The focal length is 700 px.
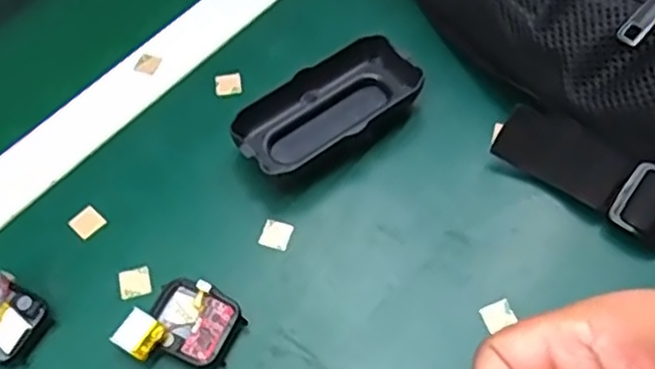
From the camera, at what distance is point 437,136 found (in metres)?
0.413

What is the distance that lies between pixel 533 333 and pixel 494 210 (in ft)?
0.508

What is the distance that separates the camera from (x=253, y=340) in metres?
0.346

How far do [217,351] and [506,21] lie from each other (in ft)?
0.775

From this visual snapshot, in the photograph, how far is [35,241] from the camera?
38.1 centimetres

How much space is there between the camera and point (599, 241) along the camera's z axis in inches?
14.78

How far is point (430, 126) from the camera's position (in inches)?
16.41

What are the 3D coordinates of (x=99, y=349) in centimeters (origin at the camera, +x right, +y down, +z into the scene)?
(-11.3, 8.2, 34.5)

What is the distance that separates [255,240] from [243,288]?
2.9 centimetres

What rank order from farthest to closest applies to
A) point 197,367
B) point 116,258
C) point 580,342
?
point 116,258
point 197,367
point 580,342

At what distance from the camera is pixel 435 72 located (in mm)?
432

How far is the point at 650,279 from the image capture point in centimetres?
36.5

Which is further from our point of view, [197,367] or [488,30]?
[488,30]

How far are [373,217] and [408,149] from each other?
0.051m

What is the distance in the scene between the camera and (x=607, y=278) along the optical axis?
0.366 meters

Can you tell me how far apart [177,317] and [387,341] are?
0.350 ft

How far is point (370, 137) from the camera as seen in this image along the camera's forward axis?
40.6cm

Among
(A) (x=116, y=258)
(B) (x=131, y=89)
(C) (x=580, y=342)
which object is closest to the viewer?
(C) (x=580, y=342)

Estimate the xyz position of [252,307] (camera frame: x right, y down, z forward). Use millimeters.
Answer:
(-38, 62, 354)

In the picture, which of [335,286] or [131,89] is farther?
[131,89]

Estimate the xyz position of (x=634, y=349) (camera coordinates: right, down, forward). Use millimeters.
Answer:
(94, 51, 214)

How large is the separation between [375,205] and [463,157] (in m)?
0.063

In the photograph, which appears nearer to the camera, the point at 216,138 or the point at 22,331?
the point at 22,331
